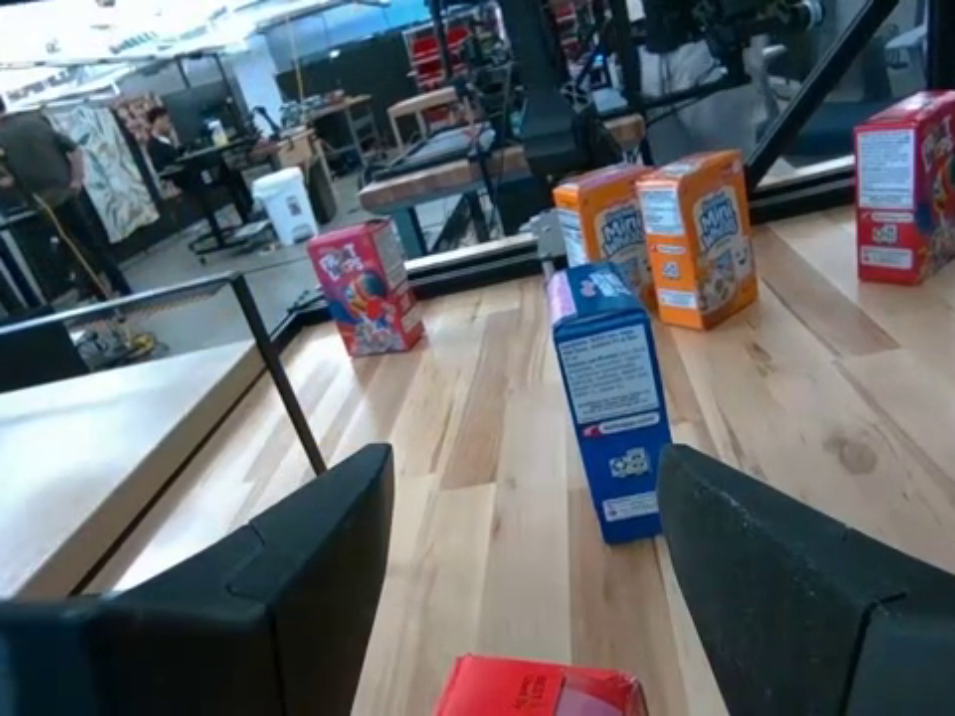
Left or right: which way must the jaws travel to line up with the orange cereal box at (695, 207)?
right
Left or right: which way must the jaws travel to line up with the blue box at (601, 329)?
right
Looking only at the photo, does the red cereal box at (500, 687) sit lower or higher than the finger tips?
lower
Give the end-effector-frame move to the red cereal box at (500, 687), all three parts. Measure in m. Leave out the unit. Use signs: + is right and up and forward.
-0.01, -0.04, +0.00
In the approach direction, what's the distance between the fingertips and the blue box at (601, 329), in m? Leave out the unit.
0.17
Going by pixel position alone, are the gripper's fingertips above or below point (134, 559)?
above
